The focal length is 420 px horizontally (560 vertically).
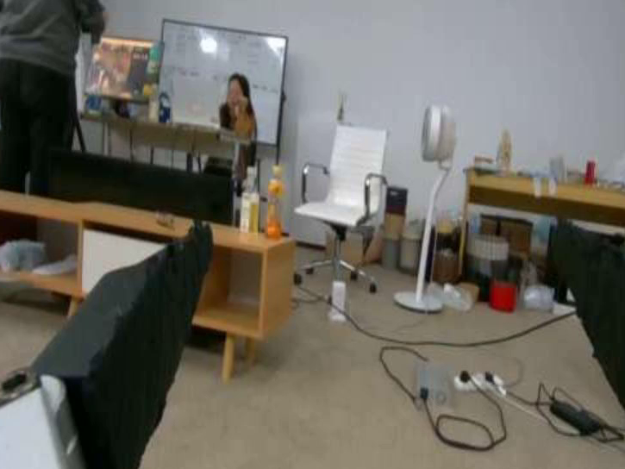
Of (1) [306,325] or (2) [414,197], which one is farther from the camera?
(2) [414,197]

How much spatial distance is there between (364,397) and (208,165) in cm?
223.9

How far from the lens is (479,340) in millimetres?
2248

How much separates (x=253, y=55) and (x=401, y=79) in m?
1.601

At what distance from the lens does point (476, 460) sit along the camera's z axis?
1.217 metres

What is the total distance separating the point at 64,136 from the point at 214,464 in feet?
6.753

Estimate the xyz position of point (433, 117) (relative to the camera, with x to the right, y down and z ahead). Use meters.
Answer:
(0.772, -0.556, 2.585)

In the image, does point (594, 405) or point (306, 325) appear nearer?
point (594, 405)

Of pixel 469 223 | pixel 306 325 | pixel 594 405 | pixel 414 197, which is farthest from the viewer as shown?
pixel 414 197

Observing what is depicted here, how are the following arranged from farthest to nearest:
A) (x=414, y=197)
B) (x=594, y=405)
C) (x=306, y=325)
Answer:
(x=414, y=197) > (x=306, y=325) > (x=594, y=405)

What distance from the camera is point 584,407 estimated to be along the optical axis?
1615mm

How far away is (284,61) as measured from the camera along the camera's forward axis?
14.945ft

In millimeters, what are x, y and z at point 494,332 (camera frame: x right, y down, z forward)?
(1115, 445, 2445)

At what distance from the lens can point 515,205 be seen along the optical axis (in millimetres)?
3418

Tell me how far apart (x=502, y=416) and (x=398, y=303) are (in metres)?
1.255

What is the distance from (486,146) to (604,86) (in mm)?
1210

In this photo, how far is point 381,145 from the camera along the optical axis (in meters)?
3.108

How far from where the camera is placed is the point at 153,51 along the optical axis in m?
3.188

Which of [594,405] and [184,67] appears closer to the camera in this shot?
[594,405]

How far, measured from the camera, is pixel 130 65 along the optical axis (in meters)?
3.179

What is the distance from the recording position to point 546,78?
158.57 inches

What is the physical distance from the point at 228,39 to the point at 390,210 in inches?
91.46

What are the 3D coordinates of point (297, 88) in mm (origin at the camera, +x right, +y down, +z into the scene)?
(-137, -1215, 4672)
